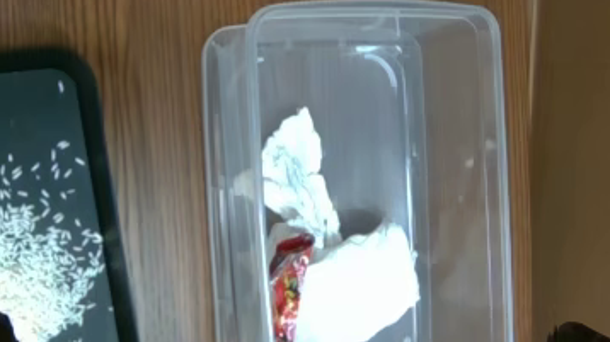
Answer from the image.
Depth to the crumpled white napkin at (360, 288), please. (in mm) 422
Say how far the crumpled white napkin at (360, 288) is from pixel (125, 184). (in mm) 189
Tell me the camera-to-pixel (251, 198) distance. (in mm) 328
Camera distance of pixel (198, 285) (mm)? 411
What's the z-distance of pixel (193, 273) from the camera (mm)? 408
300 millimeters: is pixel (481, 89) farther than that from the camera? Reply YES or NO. YES
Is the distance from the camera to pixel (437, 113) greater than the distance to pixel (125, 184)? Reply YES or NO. YES
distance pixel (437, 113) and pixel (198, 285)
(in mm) 231
